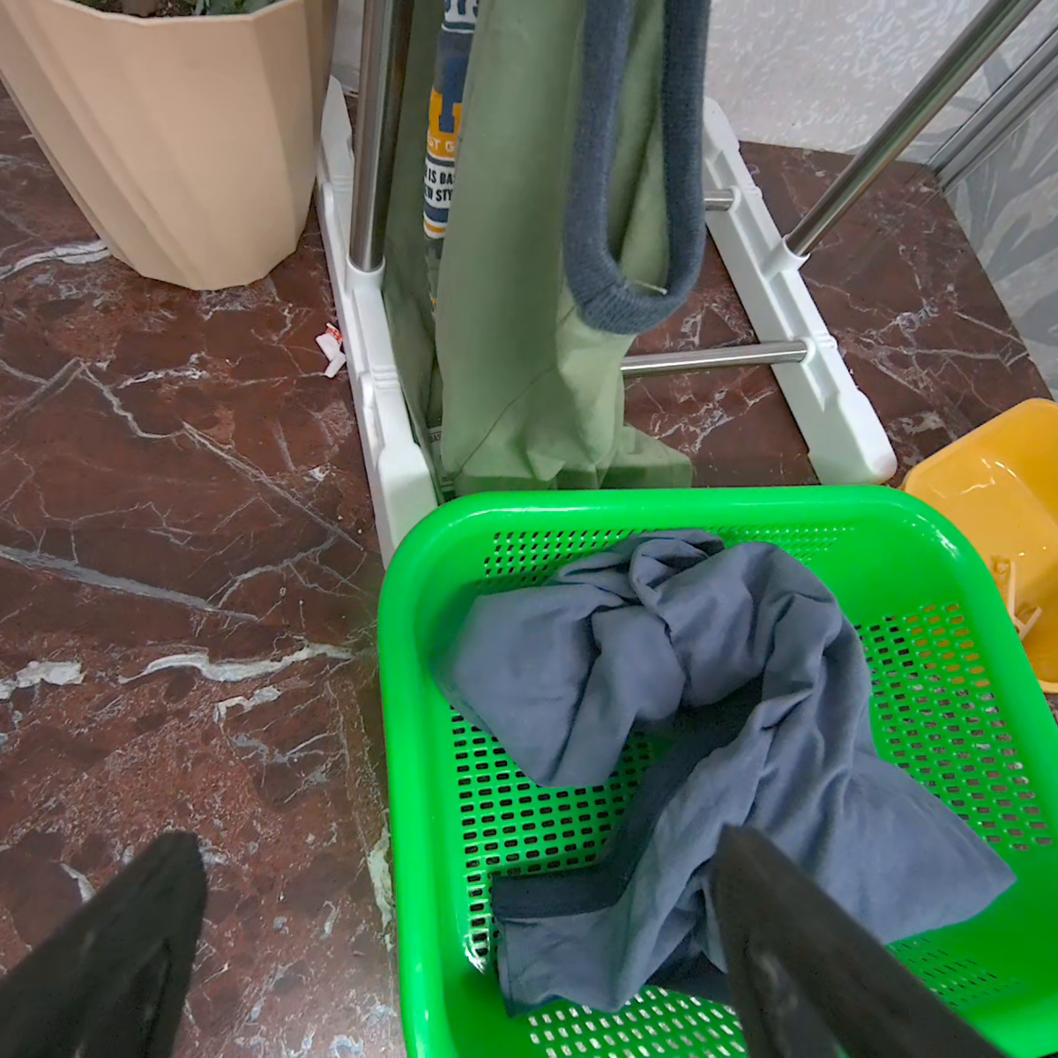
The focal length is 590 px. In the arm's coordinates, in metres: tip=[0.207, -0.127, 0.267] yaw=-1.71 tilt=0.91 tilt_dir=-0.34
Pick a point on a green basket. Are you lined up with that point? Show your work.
Green basket: at (1027, 967)
Where the gripper would land, going straight down: (343, 822)
Gap right in the picture ≈ 0.343 m
Gap up in the picture ≈ -0.065 m
Picture right, in the arm's axes = (cos(yaw), sin(yaw)) = (cos(-1.71), sin(-1.71)) = (-0.139, -0.990)
Picture up, in the arm's axes = (-sin(yaw), cos(yaw)) = (0.990, -0.139)
Move = gap right × picture right + gap up × picture up = 0.343 × (-0.139, -0.990) + (-0.065) × (0.990, -0.139) = (-0.112, -0.331) m
Target = tip + move = (0.207, -0.127) + (-0.112, -0.331) = (0.095, -0.458) m
Length of the move = √((-0.112)² + (-0.331)²) = 0.349 m
Lined up (within 0.02 m)? 0.349 ≥ 0.02, so no
